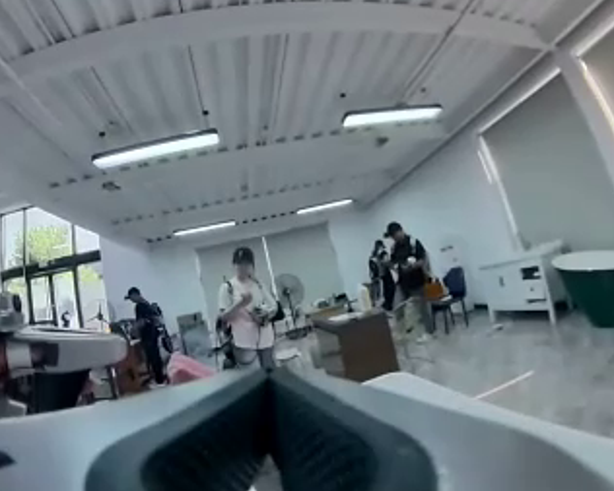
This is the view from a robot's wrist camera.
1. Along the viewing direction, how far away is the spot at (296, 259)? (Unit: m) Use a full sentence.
Along the camera's viewing axis, the spot at (296, 259) is 5.08 metres out.
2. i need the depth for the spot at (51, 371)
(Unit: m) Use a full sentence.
Measured from the camera, the spot at (51, 371) is 0.18 metres away.
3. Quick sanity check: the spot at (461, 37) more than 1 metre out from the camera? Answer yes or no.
yes
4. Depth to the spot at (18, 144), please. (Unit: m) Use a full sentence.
The spot at (18, 144) appears at a camera distance of 1.96 metres.
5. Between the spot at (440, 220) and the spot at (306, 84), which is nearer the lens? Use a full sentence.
Of the spot at (306, 84) and the spot at (440, 220), the camera is closer to the spot at (306, 84).
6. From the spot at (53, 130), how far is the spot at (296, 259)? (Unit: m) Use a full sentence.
The straight-line distance between the spot at (53, 130) and the spot at (296, 259) is 3.95 metres.
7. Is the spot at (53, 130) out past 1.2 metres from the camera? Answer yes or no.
yes
